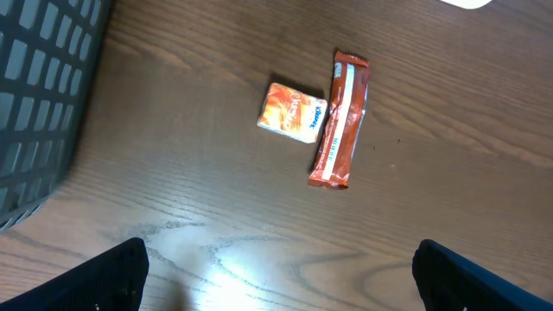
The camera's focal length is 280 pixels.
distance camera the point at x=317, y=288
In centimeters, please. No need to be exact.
About 38 cm
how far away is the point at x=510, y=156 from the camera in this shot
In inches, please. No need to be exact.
About 16 in
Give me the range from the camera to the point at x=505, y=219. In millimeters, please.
About 419 mm
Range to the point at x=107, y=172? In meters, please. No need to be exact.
About 0.34 m
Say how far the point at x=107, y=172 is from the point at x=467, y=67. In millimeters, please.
About 500 mm
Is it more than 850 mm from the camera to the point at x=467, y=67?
No
